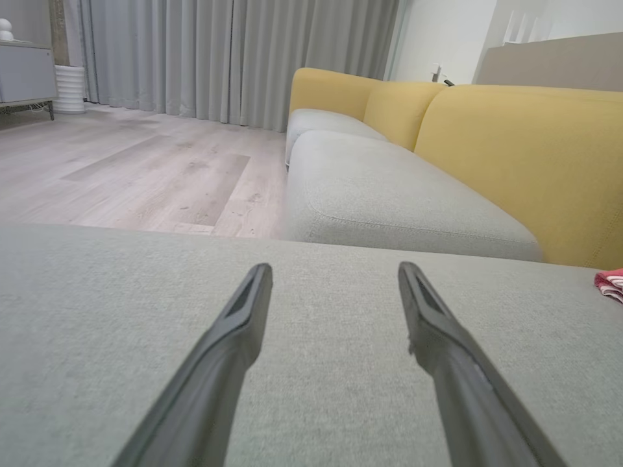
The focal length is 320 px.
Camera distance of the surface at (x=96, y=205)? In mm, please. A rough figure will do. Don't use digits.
one thousand two hundred forty-five millimetres

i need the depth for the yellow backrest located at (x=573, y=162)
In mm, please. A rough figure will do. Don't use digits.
six hundred seventy-two millimetres

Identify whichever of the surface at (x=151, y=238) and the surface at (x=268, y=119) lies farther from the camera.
the surface at (x=268, y=119)

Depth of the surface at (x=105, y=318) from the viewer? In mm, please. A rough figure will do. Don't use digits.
two hundred thirty millimetres

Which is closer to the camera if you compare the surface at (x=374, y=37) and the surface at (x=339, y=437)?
the surface at (x=339, y=437)

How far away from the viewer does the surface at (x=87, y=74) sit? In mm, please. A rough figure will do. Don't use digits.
three thousand one hundred ninety-seven millimetres

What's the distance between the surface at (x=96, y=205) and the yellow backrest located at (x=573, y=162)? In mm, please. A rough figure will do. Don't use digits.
one thousand five hundred eighteen millimetres

